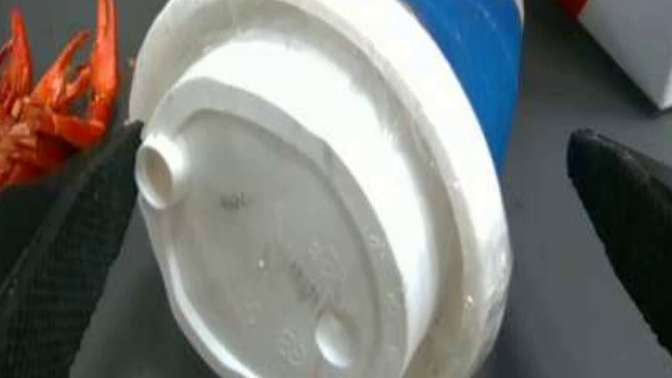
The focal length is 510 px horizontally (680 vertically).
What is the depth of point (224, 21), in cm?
10.7
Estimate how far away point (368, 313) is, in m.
0.100
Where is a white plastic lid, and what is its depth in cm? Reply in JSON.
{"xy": [320, 202], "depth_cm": 9.7}
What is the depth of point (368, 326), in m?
0.102
